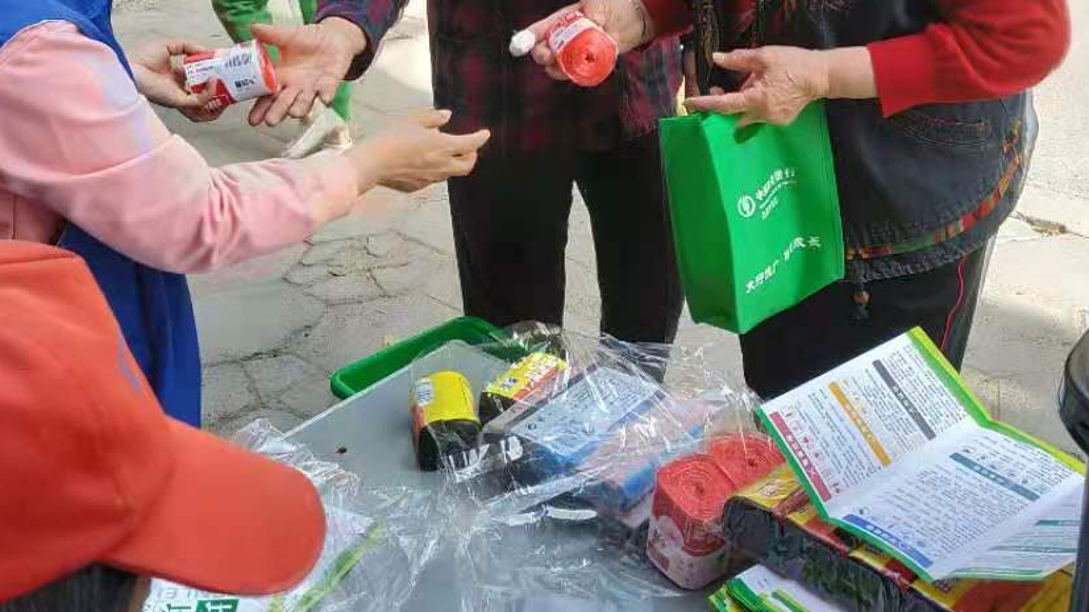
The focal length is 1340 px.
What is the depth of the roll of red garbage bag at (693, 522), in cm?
137.6
